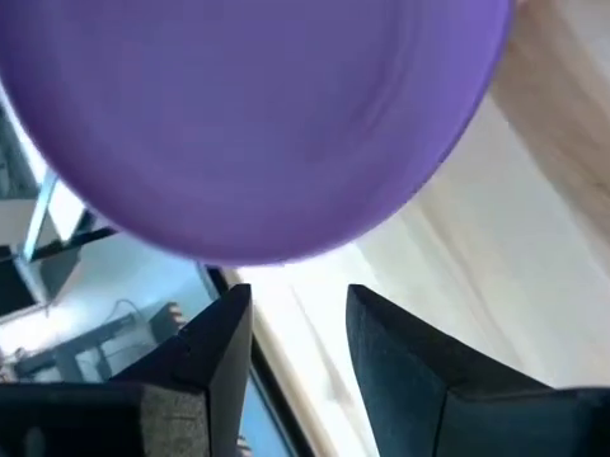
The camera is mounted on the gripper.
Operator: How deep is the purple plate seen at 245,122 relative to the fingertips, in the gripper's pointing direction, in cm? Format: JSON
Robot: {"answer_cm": 8.4}
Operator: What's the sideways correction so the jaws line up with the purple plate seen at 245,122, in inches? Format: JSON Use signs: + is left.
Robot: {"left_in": 0.8}
